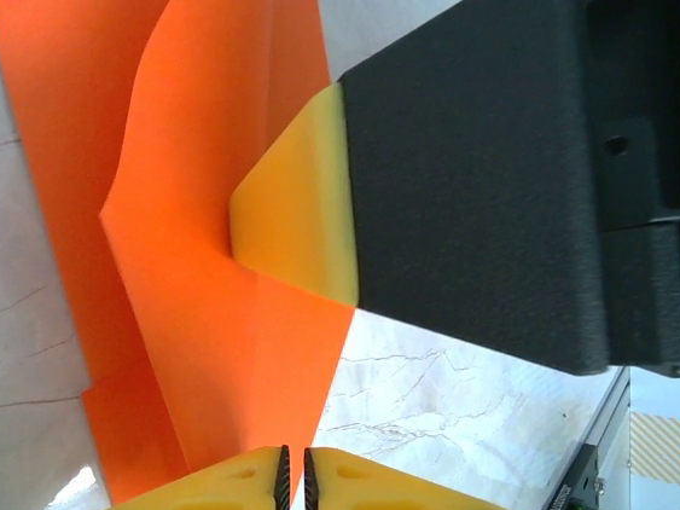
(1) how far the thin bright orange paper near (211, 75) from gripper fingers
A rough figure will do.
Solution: 9 centimetres
